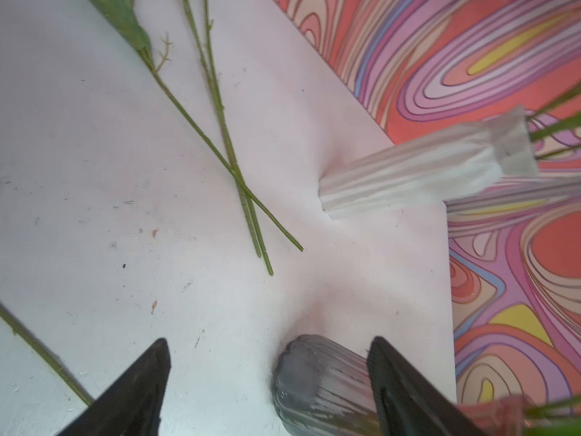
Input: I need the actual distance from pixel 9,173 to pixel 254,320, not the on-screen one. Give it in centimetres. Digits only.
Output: 25.4
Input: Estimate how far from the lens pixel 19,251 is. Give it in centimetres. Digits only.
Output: 16.1
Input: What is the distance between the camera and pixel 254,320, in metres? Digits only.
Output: 0.289
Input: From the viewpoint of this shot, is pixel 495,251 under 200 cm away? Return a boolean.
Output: True
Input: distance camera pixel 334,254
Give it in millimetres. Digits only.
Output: 412
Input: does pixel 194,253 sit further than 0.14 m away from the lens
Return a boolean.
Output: True
